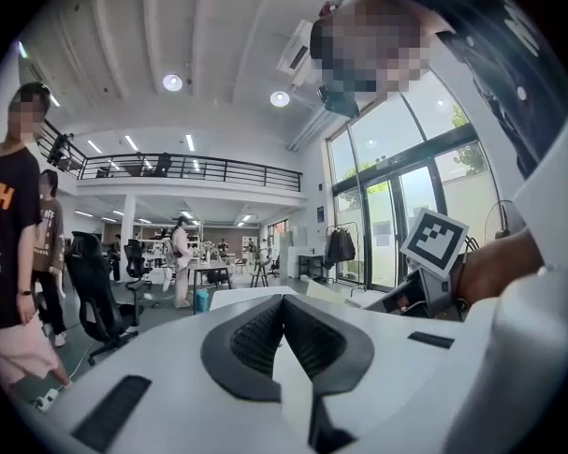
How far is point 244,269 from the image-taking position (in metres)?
6.24

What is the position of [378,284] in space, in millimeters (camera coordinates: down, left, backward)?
(1241, -2051, -2640)

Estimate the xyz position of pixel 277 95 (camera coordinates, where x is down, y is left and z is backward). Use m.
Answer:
(-3.460, 0.157, -2.937)

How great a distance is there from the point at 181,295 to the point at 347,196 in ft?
13.96

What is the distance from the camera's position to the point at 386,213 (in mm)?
2551

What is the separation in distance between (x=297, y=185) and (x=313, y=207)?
3.693 feet

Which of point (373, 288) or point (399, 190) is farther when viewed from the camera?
point (373, 288)

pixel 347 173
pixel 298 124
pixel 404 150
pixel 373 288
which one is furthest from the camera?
pixel 298 124

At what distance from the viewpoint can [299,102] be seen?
3822mm

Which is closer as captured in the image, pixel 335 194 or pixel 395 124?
pixel 395 124

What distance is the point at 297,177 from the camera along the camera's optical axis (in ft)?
16.06

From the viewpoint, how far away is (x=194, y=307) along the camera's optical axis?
1729 mm

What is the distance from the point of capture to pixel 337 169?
3.92 metres

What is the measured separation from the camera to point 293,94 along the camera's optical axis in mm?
3071

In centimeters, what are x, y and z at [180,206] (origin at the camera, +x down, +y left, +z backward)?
(-74.8, 377.0, -443.6)

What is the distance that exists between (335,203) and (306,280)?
2342mm

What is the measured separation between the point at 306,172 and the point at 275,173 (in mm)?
1072

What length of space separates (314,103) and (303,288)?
5365 millimetres

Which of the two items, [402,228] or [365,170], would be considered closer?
[402,228]

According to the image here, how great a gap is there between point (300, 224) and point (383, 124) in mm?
3814

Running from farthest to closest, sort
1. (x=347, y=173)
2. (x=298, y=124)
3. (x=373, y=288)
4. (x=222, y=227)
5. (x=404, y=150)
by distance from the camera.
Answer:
(x=222, y=227), (x=298, y=124), (x=347, y=173), (x=373, y=288), (x=404, y=150)

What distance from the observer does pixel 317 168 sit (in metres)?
4.13

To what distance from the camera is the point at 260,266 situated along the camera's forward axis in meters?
3.02
